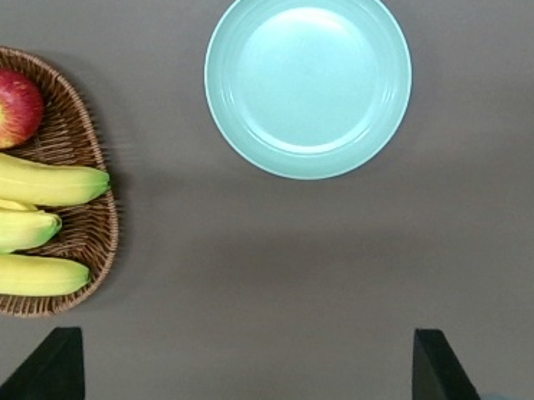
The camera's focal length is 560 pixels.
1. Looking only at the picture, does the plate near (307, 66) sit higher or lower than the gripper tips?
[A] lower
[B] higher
B
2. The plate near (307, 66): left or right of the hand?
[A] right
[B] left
A
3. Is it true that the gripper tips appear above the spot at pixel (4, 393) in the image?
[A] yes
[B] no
A
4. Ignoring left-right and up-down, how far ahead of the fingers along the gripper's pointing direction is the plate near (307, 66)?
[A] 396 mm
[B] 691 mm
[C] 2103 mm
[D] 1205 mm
A
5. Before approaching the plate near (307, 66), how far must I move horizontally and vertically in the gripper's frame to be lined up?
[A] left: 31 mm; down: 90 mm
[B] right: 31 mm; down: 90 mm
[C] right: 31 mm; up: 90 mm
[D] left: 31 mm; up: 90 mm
C
